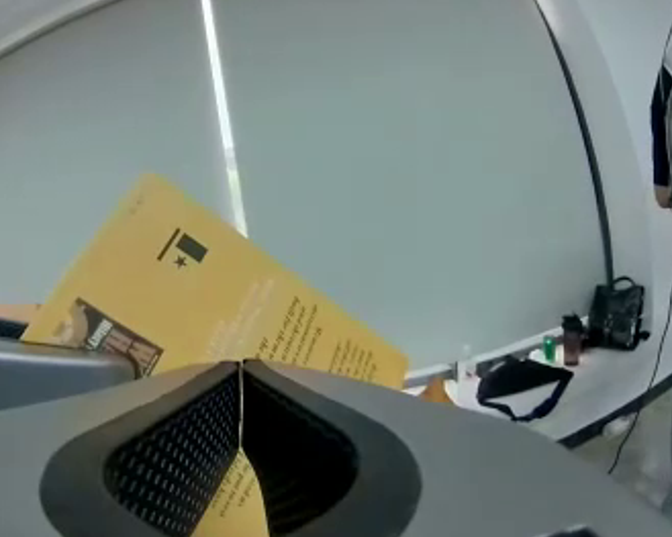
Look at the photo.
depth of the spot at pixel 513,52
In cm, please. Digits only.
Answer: 125.7
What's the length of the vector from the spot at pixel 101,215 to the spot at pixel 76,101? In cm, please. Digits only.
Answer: 61.8
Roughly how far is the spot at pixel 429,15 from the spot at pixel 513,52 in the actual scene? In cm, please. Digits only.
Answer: 45.1
